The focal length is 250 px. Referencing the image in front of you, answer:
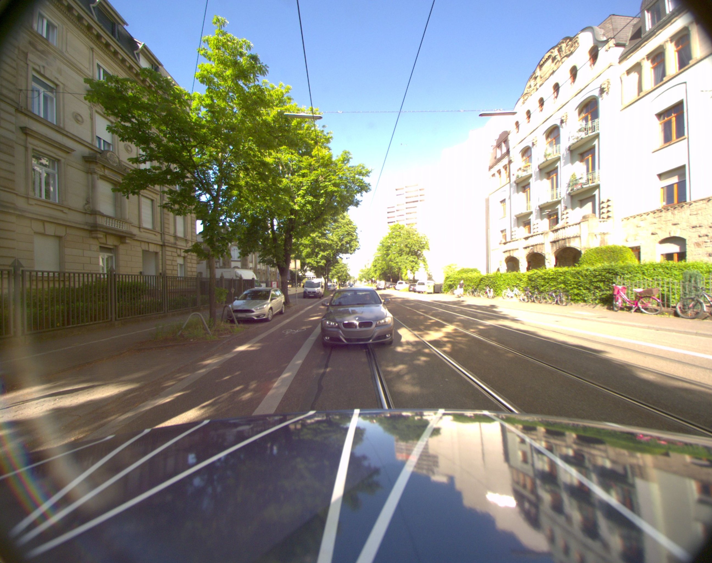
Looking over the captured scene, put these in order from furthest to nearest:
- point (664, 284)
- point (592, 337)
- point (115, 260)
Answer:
1. point (115, 260)
2. point (664, 284)
3. point (592, 337)

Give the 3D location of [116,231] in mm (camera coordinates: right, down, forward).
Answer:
(-14509, -3163, 15070)

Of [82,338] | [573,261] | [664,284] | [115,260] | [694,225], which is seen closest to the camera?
[82,338]

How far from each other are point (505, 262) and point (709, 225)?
13.3 metres

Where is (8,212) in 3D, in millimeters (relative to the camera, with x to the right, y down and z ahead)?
(-14459, -2972, 10366)

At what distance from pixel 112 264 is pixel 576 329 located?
78.3 ft

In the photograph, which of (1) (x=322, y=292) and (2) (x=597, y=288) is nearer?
(2) (x=597, y=288)

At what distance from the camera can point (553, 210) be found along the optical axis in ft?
69.3

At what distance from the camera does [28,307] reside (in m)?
6.72

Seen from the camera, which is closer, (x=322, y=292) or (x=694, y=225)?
(x=694, y=225)

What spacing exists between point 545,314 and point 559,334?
492cm

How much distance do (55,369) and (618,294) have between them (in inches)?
704

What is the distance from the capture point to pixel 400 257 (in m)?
48.2

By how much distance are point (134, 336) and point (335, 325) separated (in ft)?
24.0

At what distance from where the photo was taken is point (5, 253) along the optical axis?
34.0 ft

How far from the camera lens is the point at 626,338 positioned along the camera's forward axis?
6.97m

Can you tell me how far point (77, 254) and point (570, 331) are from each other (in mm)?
22515

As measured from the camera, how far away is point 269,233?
1875 cm

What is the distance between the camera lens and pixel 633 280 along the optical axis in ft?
35.6

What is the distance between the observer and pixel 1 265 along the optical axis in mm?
10241

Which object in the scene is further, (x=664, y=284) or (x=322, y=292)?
(x=322, y=292)

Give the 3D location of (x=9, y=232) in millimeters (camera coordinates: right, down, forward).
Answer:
(-14584, -2178, 10483)

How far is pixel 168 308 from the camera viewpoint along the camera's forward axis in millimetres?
11892
